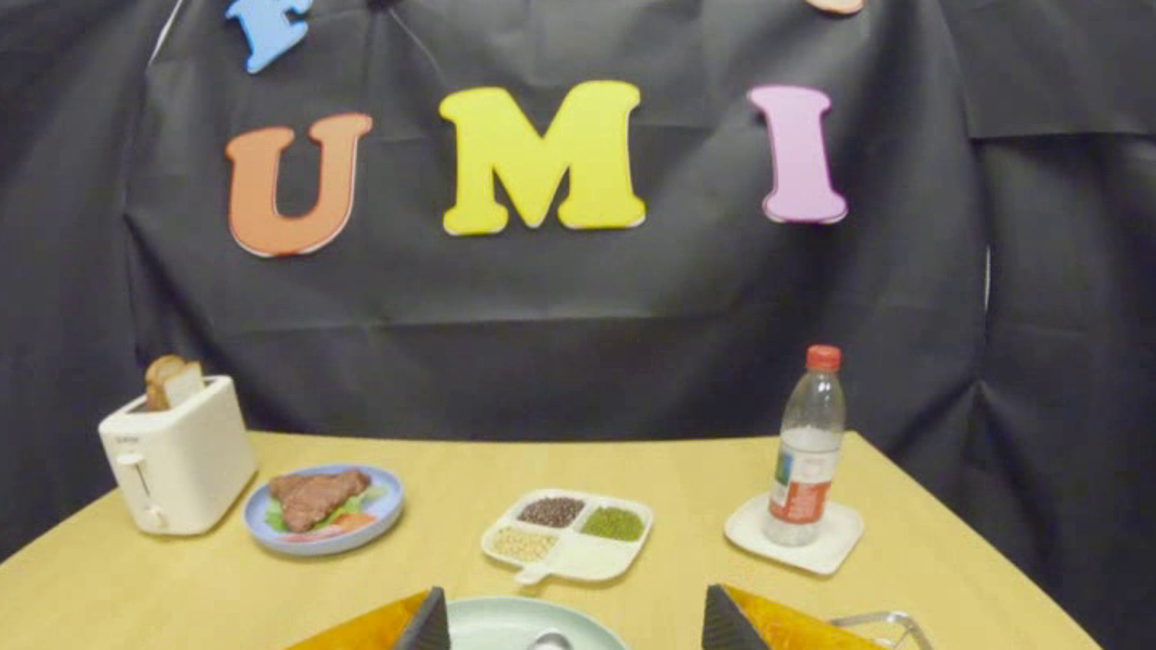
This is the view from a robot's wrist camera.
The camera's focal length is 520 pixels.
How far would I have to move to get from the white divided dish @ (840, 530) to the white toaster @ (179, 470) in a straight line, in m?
0.714 m

